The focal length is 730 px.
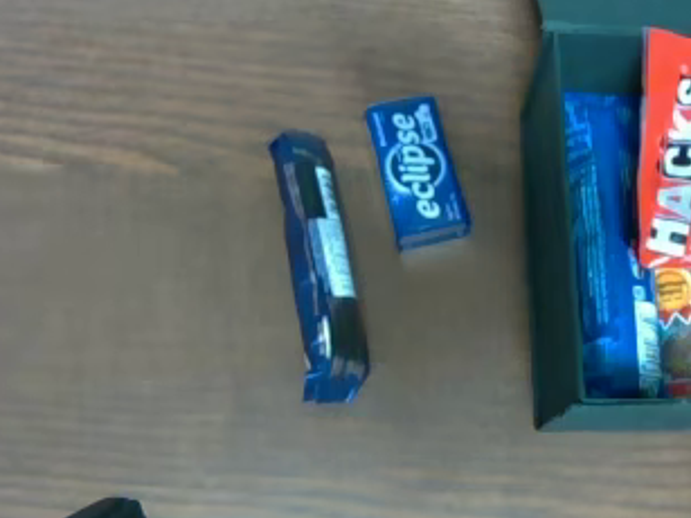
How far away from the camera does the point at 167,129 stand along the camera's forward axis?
1.389ft

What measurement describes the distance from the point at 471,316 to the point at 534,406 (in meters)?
0.056

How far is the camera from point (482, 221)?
1.289ft

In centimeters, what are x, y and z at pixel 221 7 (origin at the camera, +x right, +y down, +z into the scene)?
(-6.9, -14.6, 45.0)

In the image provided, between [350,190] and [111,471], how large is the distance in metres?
0.181

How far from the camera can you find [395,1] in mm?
446

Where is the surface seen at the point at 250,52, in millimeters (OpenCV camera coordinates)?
(-52, -117, 438)

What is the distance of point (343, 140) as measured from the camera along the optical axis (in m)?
0.415

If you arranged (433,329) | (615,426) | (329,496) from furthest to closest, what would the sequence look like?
(433,329), (329,496), (615,426)

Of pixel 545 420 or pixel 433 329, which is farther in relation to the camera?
pixel 433 329

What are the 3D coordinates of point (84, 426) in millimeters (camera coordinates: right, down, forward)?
(-121, 80, 370)

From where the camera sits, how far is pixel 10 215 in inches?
16.19

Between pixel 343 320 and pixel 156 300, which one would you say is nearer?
pixel 343 320

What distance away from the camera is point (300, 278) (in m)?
0.365

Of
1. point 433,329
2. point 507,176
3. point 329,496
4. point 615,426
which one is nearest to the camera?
point 615,426

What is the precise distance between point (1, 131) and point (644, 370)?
14.01 inches

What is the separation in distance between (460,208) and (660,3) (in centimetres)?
14.8

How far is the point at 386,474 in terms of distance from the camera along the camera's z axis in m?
0.351

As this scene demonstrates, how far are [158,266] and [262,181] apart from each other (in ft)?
0.227

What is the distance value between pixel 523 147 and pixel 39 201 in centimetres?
25.7

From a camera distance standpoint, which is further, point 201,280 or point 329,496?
point 201,280

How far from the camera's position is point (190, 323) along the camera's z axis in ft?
1.261

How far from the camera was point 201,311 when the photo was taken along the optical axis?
1.266 feet
